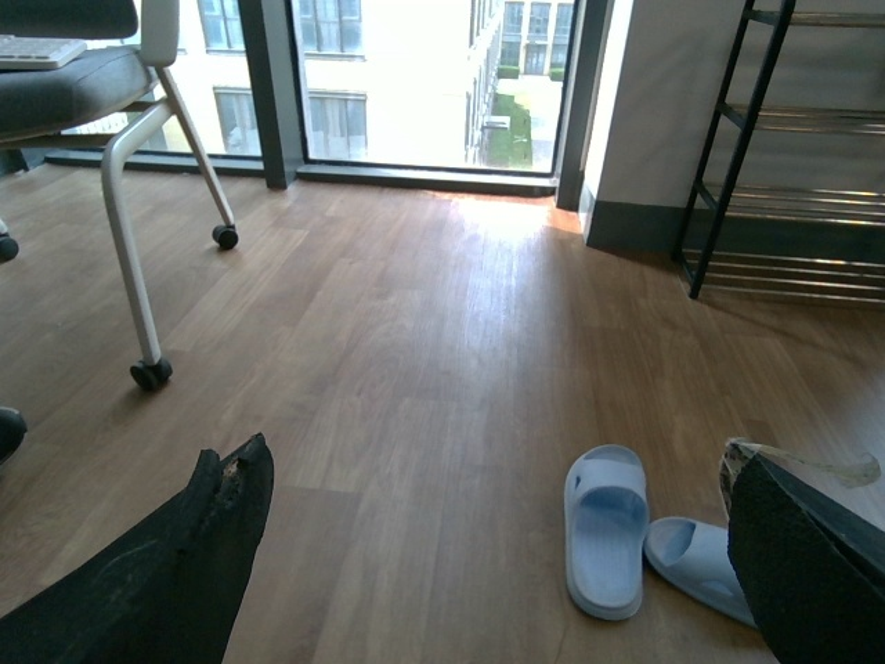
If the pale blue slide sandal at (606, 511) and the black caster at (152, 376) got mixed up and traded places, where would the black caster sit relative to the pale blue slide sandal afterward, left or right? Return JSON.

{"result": "right"}

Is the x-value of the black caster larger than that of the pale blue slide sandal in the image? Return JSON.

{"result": "no"}

